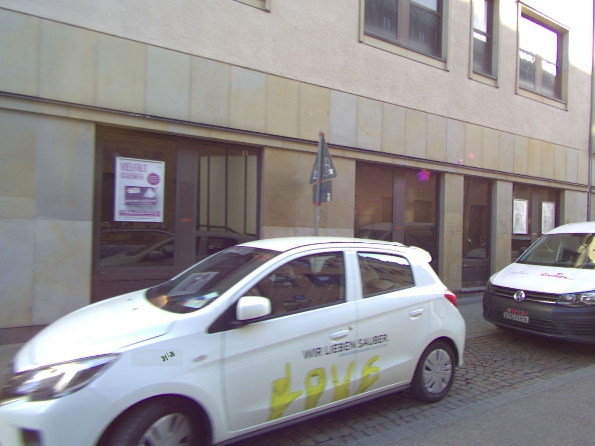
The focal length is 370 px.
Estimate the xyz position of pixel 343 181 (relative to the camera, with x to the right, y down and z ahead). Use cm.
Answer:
(87, -74, 683)

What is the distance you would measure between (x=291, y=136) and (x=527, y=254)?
449 centimetres

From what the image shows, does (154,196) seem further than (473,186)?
No

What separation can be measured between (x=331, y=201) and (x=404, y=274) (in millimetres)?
3295

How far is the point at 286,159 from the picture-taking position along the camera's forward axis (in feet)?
20.6

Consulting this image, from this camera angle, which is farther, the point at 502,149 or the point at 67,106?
the point at 502,149

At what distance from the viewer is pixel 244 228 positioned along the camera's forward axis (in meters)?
7.02

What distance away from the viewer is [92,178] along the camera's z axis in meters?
5.16

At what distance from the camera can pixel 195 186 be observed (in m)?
5.77

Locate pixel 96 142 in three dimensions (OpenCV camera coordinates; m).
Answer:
(-2.77, -1.06, 5.22)

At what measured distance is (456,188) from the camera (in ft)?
26.8

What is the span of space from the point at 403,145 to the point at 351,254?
505 cm

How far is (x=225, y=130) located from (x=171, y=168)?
988 mm

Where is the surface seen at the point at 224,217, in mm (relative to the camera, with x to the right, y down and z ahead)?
(-1171, -82, 5985)

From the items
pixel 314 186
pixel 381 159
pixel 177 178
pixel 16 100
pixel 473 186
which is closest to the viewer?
pixel 16 100

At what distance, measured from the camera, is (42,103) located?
186 inches

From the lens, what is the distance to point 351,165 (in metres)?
6.88

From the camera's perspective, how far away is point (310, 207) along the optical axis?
6.46m

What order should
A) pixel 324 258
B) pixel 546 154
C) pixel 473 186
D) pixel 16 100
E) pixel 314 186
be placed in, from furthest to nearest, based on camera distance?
pixel 546 154 → pixel 473 186 → pixel 314 186 → pixel 16 100 → pixel 324 258

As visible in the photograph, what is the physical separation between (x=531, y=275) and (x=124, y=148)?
6013 millimetres

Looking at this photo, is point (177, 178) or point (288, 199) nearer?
point (177, 178)

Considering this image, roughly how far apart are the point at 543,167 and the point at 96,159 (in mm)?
10486

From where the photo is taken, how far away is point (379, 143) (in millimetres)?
7164
